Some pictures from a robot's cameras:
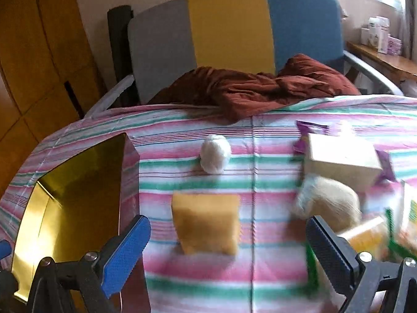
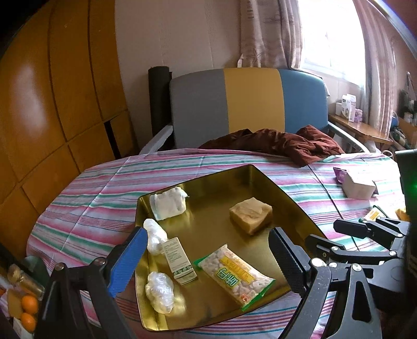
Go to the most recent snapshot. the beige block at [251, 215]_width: 7 cm
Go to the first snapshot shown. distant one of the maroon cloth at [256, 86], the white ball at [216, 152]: the maroon cloth
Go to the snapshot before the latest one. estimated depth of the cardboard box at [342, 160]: 19 cm
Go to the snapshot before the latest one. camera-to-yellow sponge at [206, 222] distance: 15 cm
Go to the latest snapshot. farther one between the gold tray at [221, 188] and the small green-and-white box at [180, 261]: the gold tray
